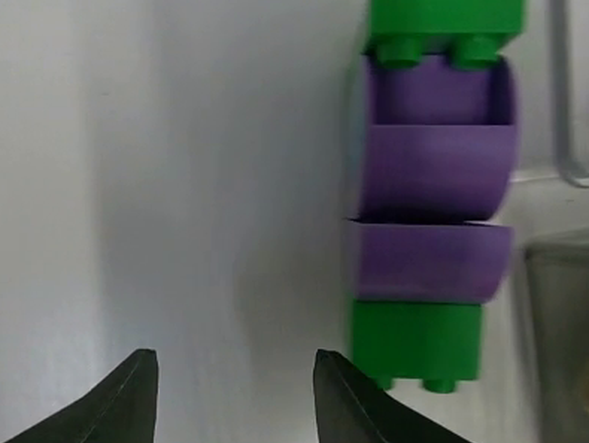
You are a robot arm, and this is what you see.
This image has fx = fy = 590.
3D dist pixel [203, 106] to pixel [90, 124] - 3.8 cm
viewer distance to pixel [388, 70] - 13.4 cm
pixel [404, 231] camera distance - 12.6 cm
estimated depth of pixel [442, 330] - 14.1 cm
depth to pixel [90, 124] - 19.0 cm
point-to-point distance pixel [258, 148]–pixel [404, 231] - 7.6 cm
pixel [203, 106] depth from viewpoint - 19.0 cm
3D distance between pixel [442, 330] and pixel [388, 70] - 6.1 cm
